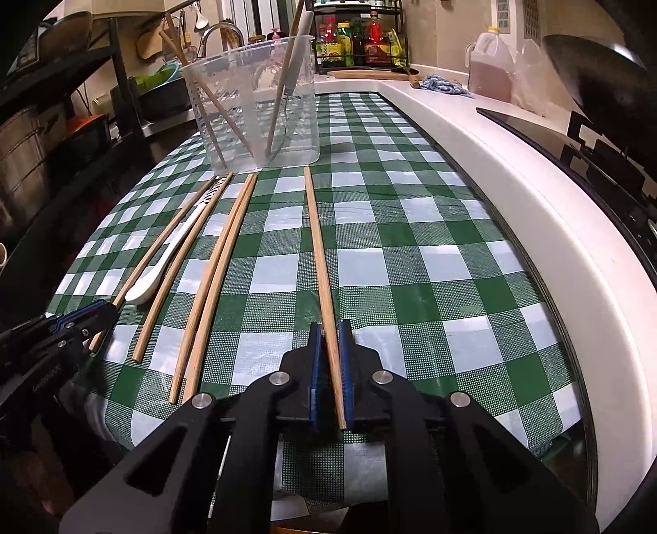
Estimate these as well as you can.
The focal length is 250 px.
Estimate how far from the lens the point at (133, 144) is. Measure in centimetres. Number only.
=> 60.5
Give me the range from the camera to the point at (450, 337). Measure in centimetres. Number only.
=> 12.1
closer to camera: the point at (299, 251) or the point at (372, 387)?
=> point at (372, 387)
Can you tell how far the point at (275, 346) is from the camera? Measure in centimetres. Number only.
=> 12.8
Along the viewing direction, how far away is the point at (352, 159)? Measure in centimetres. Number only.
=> 27.1
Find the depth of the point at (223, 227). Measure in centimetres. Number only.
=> 19.7
